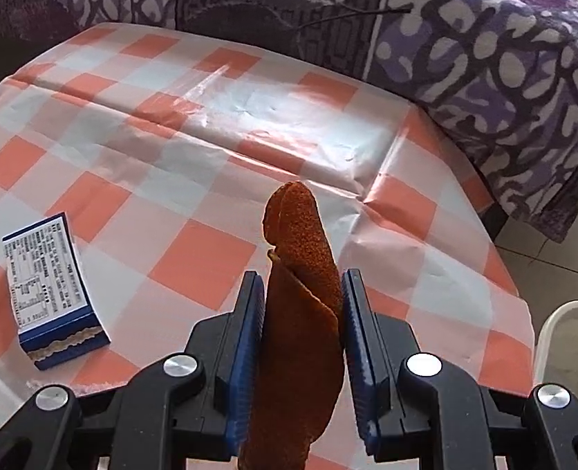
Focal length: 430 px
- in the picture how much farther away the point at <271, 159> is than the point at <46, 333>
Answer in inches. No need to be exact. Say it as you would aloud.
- Four inches.
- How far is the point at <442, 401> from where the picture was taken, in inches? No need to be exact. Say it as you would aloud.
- Three inches.
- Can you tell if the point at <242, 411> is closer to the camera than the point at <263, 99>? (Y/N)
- Y.
